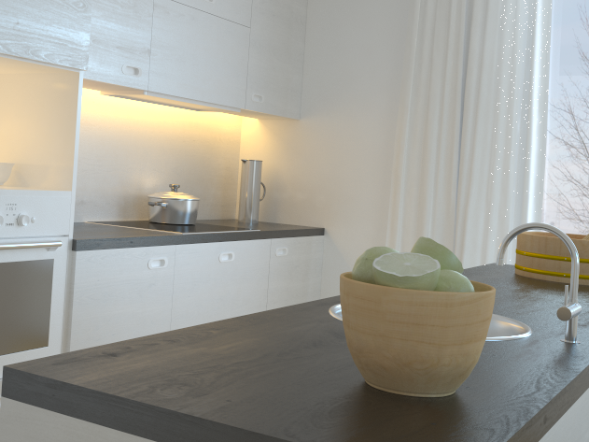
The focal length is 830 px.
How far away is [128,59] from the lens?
334cm

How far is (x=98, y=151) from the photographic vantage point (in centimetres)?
380

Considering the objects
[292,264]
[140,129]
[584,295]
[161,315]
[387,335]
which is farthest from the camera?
[292,264]

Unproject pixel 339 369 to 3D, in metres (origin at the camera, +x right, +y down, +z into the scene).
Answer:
(0.06, 0.21, 1.21)

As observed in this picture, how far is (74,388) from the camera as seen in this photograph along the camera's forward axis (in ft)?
3.30

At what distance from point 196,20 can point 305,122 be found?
114 centimetres

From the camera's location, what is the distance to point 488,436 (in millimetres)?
946

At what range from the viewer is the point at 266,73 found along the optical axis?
4.34m

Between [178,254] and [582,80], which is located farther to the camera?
[582,80]

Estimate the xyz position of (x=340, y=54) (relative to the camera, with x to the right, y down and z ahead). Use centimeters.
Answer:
(25, -93, 459)

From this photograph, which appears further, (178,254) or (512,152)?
(512,152)

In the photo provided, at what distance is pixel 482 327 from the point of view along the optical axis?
1.09 meters

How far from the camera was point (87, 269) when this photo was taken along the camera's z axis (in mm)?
2947

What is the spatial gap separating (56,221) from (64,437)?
1895 mm

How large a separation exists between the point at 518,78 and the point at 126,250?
6.95 feet

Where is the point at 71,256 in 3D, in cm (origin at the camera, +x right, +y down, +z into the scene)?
(-79, 13, 289)

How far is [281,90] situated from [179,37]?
97cm

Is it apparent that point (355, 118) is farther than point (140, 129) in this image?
Yes

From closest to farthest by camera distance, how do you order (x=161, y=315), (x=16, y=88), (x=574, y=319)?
(x=574, y=319) → (x=16, y=88) → (x=161, y=315)

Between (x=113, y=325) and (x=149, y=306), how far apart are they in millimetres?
224

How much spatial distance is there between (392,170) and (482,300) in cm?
335

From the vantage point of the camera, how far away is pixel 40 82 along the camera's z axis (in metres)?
2.93

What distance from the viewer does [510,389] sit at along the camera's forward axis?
3.87ft
